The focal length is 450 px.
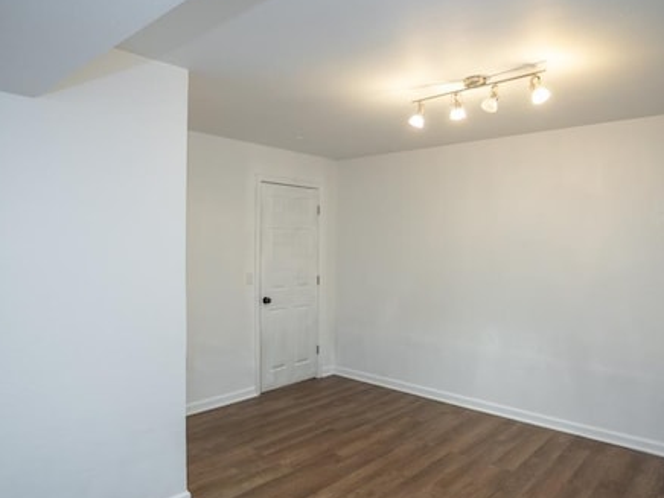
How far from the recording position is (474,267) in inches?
164

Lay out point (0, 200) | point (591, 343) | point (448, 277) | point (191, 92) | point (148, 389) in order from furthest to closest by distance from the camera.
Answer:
point (448, 277) → point (591, 343) → point (191, 92) → point (148, 389) → point (0, 200)

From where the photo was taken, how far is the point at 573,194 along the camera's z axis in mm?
3593

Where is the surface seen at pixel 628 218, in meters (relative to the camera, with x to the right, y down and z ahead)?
(2.26, -0.23, 3.33)

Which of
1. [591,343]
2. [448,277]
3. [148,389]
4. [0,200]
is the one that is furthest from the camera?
[448,277]

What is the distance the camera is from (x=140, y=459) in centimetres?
241

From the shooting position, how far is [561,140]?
3652 millimetres

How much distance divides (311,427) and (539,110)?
3041 millimetres

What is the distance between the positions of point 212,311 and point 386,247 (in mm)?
1916

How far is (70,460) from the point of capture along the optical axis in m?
2.18

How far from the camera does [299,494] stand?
2.73m

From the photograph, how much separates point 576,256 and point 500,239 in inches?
25.7

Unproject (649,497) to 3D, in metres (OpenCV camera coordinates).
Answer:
(1.95, 1.52, 2.63)

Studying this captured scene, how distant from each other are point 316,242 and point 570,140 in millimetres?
2740

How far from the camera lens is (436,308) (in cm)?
445

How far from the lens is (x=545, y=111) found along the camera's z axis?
320 centimetres

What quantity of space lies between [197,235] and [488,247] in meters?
2.65

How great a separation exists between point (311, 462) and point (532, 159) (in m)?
3.03

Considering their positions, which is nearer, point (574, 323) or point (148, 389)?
point (148, 389)

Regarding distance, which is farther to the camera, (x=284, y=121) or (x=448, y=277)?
(x=448, y=277)

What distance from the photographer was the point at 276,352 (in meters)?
4.72

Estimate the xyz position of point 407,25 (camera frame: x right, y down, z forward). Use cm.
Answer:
(34, -98, 198)
